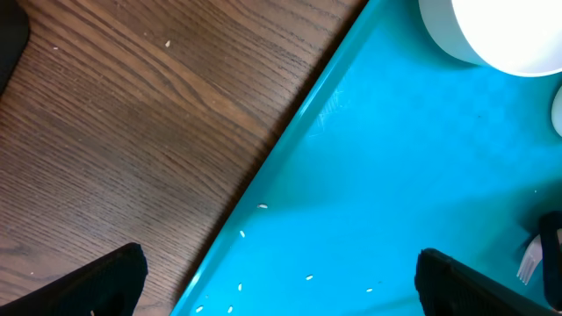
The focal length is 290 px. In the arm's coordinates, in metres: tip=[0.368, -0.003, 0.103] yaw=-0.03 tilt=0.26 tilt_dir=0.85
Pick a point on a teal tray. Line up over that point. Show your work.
Teal tray: pixel (413, 166)
Where the gripper would land: (254, 167)
Error right in the image ≈ 0.119 m
Error up in the image ≈ -0.002 m
Image right, in the arm's axes = (cos(yaw), sin(yaw)) = (cos(-0.03), sin(-0.03)) = (1.000, -0.030)
Image up, in the arm's axes = (-sin(yaw), cos(yaw)) = (0.030, 1.000)
Move = error right × image right + error up × image up = 0.119 × (1.000, -0.030) + (-0.002) × (0.030, 1.000) = (0.119, -0.006) m
Target = tip + move = (0.368, -0.003) + (0.119, -0.006) = (0.487, -0.009) m
Distance to move = √(0.119² + (-0.006)²) = 0.119 m
Already lined up (within 0.02 m)? 0.119 ≥ 0.02, so no
